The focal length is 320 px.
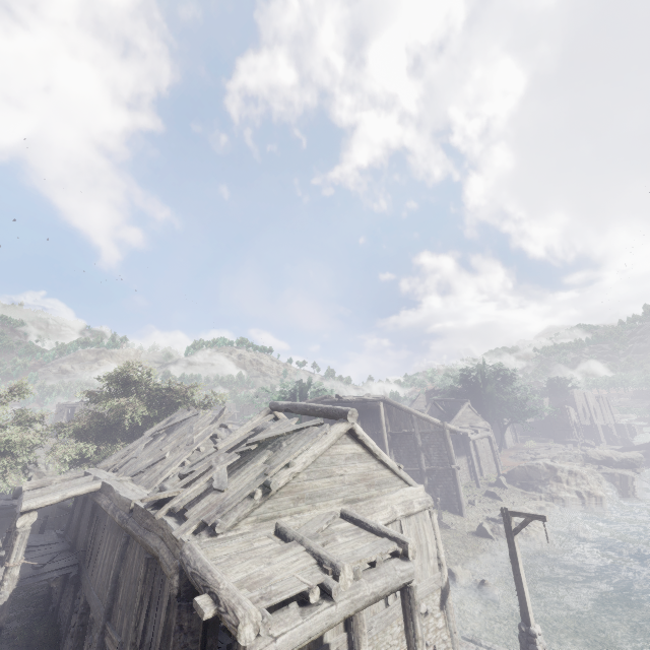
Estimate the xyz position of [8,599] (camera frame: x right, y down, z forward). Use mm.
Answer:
(-10693, 9285, 10984)

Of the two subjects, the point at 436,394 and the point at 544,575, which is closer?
the point at 544,575

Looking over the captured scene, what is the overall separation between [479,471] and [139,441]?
113 ft

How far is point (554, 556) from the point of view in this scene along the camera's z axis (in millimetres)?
20266

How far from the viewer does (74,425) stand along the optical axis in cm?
2128

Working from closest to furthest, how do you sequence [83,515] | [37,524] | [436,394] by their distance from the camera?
[83,515], [37,524], [436,394]

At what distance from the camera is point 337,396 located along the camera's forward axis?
88.7ft

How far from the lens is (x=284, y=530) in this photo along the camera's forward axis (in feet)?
25.5

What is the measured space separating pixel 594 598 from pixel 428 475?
1138 centimetres

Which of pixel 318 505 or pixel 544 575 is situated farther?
pixel 544 575

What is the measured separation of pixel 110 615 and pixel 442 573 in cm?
1060

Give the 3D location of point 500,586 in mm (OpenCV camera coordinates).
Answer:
(9147, 13655, 16969)

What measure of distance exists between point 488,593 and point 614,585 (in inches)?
284

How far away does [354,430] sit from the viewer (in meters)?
10.3

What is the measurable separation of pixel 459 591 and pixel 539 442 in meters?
50.3

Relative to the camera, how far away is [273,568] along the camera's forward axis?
252 inches

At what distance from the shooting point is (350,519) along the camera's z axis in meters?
9.11

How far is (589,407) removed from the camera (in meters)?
67.6

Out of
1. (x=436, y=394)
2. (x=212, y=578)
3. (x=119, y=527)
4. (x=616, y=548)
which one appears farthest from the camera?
(x=436, y=394)

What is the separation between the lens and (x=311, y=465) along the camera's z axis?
9164mm

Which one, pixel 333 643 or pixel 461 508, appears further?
pixel 461 508

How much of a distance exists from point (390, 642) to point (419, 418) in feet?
64.0

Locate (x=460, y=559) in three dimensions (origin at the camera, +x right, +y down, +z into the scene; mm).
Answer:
(8148, 14069, 19531)
